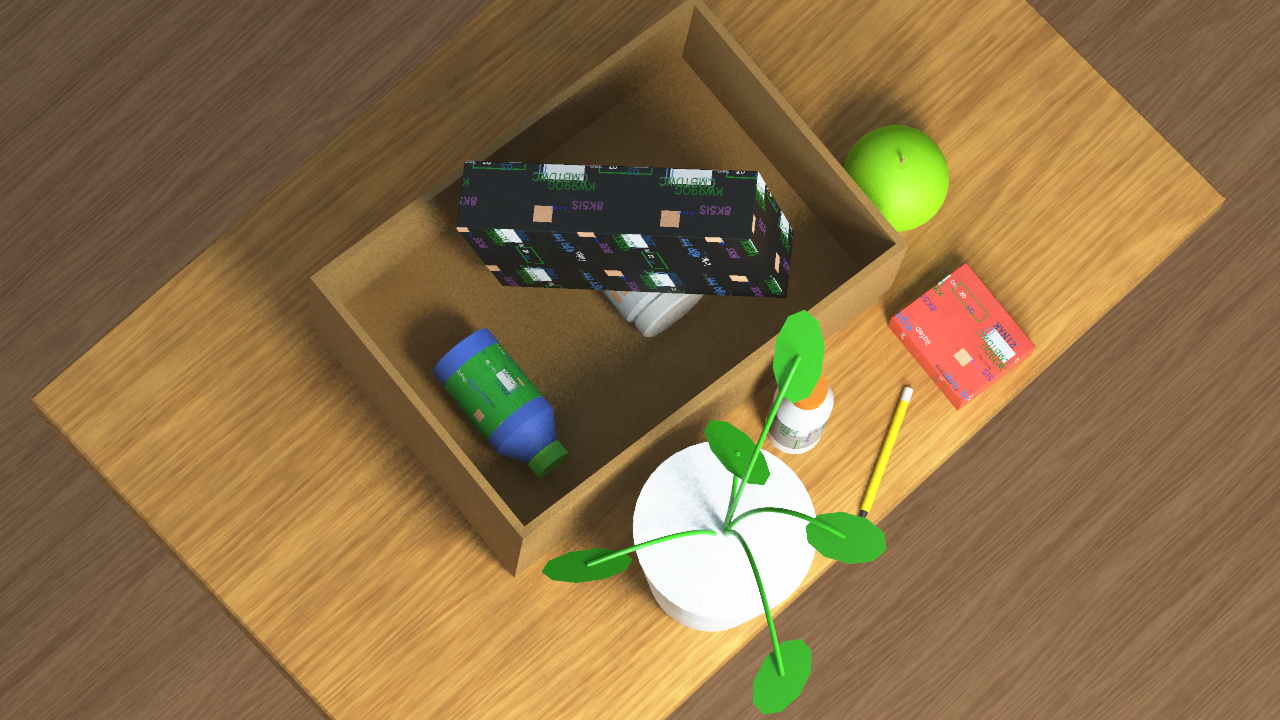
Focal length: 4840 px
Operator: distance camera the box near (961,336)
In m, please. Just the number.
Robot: 3.80
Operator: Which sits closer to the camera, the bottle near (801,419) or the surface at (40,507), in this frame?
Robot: bottle near (801,419)
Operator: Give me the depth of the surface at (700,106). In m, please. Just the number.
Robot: 3.86
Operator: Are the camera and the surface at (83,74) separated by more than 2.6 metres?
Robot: Yes.
